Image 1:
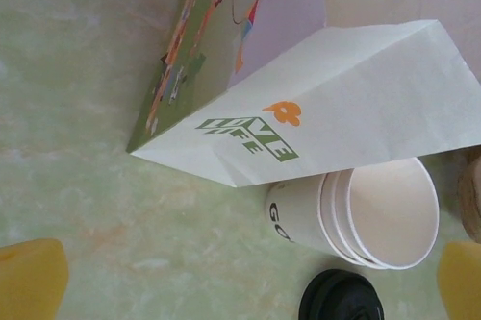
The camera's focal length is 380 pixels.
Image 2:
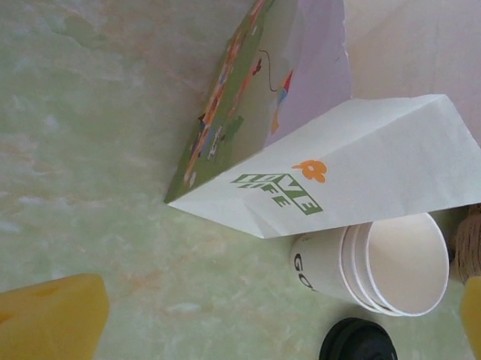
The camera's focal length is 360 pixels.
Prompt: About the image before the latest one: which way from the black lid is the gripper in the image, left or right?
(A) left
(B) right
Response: (A)

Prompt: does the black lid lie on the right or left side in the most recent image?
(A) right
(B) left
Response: (A)

